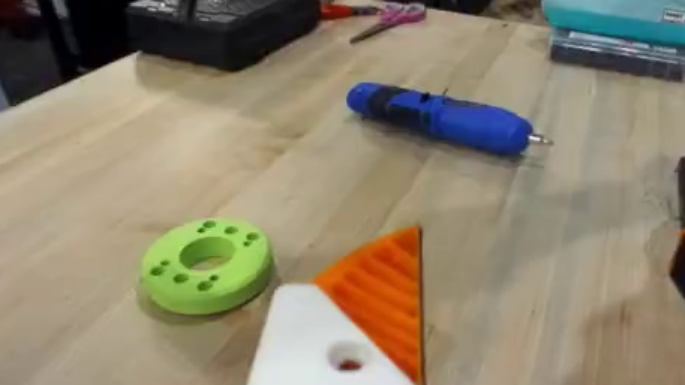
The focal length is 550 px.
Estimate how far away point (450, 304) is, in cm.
39.5
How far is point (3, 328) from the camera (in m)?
0.356
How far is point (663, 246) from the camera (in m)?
0.462
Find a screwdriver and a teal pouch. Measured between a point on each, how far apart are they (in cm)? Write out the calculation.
Screwdriver: at (475, 125), depth ≈ 54.8 cm
Teal pouch: at (645, 0), depth ≈ 73.2 cm
Difference across the image ≈ 31.8 cm
Depth difference = 73.2 - 54.8 = 18.4 cm
Total distance = sqrt(difference across the image^2 + depth difference^2) = sqrt(31.8^2 + 18.4^2) = 36.7 cm
